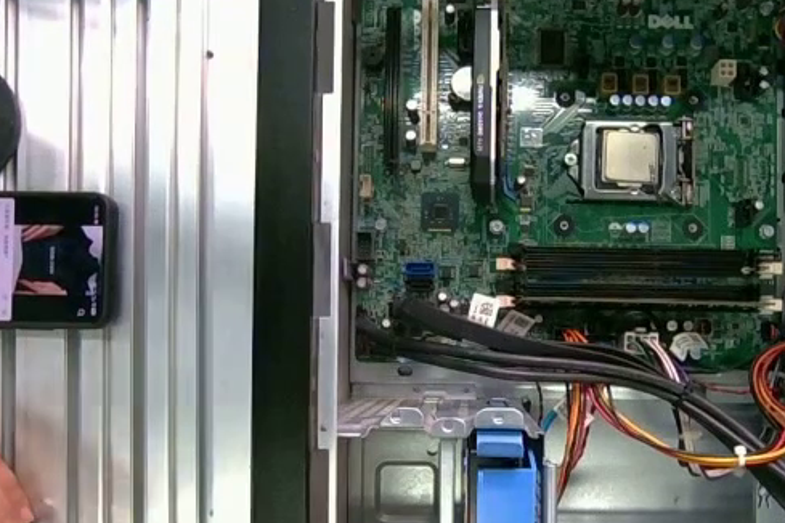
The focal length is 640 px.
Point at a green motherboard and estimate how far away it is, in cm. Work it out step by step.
Pixel: (631, 113)
Edge pixels: (358, 152), (775, 158)
Apparent size = √((775 - 358)² + (158 - 152)²) = 417 px
Real size ≈ 24.2 cm
Distance from the camera = focal length · real size / apparent size = 640 · 24.2 / 417 = 37.1 cm
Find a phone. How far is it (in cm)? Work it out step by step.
Pixel: (39, 249)
Edge pixels: (40, 193), (40, 328)
Apparent size = 328 - 193 = 135 px
Real size ≈ 7.8 cm
Distance from the camera = focal length · real size / apparent size = 640 · 7.8 / 135 = 37.0 cm
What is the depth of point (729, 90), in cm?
36.7
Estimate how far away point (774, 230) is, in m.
0.36
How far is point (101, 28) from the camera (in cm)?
38.0
